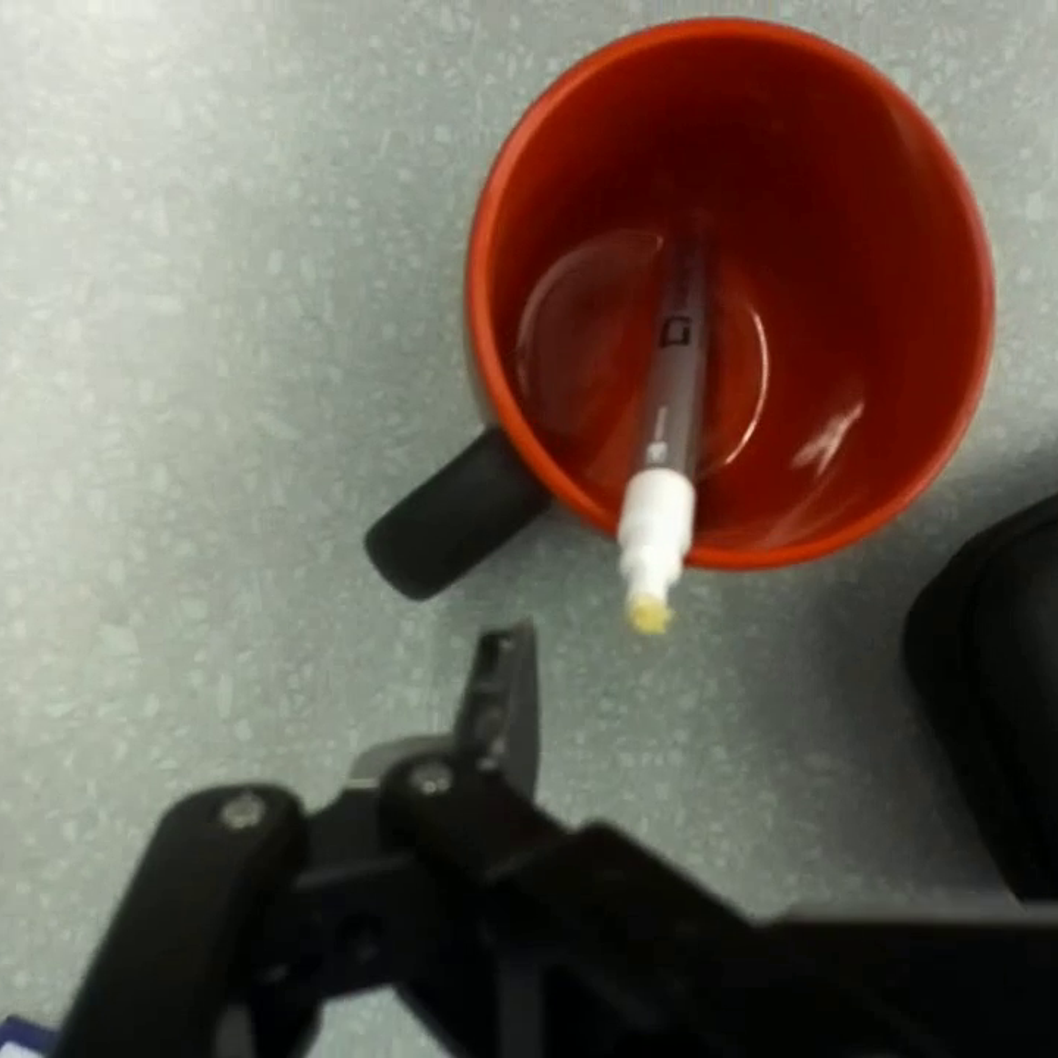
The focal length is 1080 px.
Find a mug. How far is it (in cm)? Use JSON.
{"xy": [725, 127], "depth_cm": 20.0}
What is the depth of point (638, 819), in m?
0.26
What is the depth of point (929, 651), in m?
0.25
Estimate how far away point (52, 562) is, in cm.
23.4
